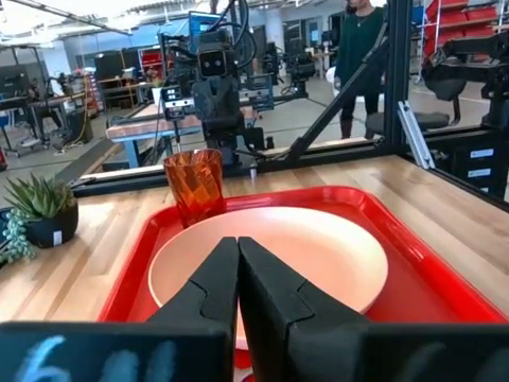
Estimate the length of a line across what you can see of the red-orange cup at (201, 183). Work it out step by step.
Real size ≈ 7.7 cm
Endpoints: (173, 193), (221, 177)
Size in the image = sqrt((221 - 173)^2 + (193 - 177)^2) = 51 px
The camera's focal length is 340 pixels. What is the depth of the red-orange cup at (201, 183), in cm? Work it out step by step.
Depth = focal length * real size / size in the image = 340 * 7.7 / 51 = 51.3 cm
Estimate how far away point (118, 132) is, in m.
1.76
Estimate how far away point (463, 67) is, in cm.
77.9
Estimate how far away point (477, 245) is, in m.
0.41
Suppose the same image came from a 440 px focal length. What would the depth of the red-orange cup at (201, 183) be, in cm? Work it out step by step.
Depth = focal length * real size / size in the image = 440 * 7.7 / 51 = 66.4 cm
